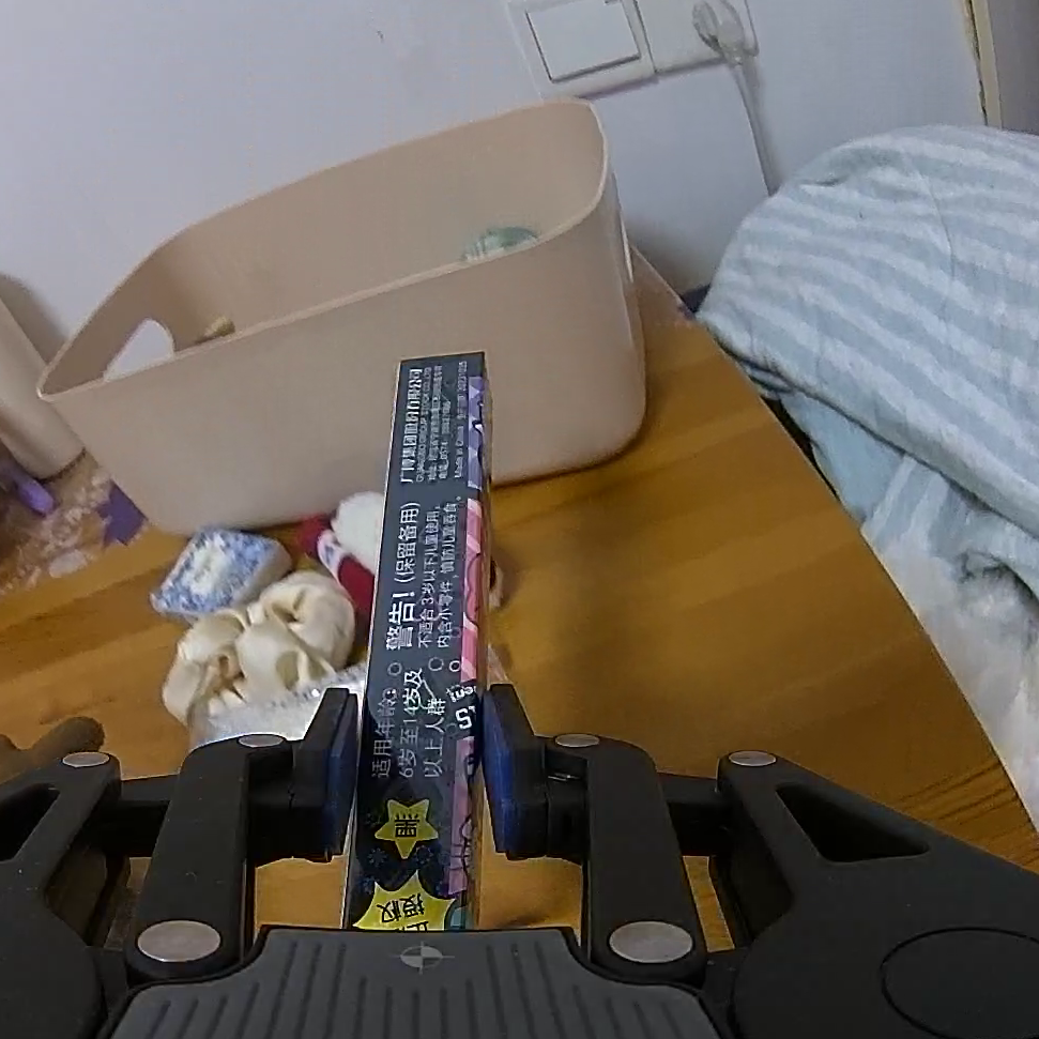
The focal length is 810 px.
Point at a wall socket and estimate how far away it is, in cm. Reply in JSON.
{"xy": [683, 20], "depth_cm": 45.6}
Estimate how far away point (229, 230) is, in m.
0.48
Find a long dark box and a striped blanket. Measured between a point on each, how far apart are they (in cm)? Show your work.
Long dark box: at (431, 587), depth ≈ 14.7 cm
Striped blanket: at (1014, 373), depth ≈ 27.7 cm
Gap across the image ≈ 27.2 cm
Depth gap = 27.7 − 14.7 = 13.0 cm
Straight-line distance = √(gap across the image² + depth gap²) = √(27.2² + 13.0²) = 30.1 cm
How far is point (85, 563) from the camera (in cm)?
47.1
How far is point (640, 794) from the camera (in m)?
0.08
